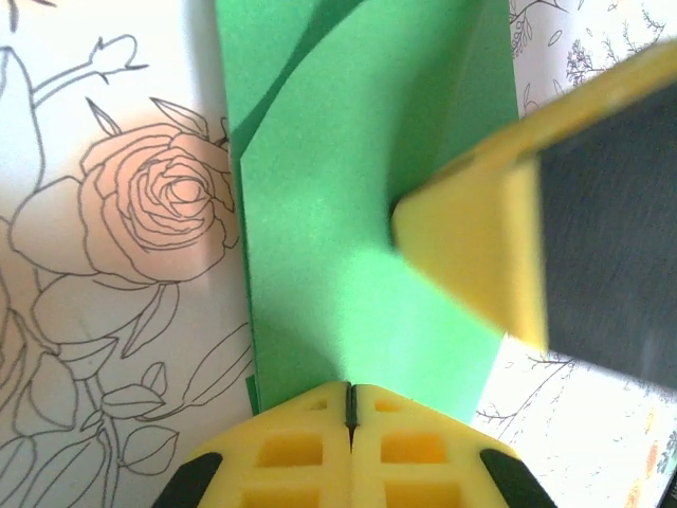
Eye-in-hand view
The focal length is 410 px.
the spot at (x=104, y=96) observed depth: 6 centimeters
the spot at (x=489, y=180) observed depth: 7 centimeters
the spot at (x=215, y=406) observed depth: 8 centimeters
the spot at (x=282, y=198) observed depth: 8 centimeters
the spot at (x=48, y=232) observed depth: 6 centimeters
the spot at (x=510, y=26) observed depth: 12 centimeters
